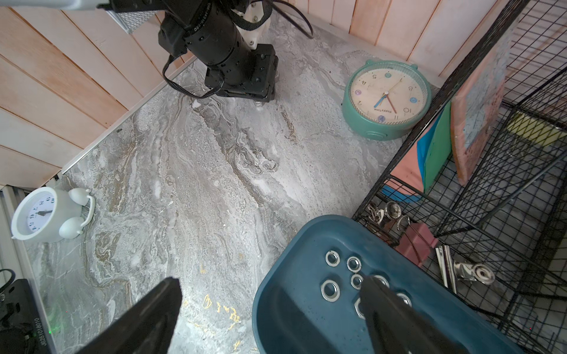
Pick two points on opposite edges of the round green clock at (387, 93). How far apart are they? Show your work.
Physical size ≈ 12.8 cm
Edge pixels: (379, 140), (394, 61)
Size in pixels = √((394 − 379)² + (140 − 61)²) = 80 px
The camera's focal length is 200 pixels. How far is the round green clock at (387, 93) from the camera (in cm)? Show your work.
Depth = focal length × physical size ÷ size in pixels = 200 × 12.8 ÷ 80 = 32.0 cm
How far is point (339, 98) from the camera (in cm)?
37.0
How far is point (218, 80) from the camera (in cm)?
26.6
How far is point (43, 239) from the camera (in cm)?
33.8
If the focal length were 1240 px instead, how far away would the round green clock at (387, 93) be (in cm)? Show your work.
Depth = focal length × physical size ÷ size in pixels = 1240 × 12.8 ÷ 80 = 198.4 cm
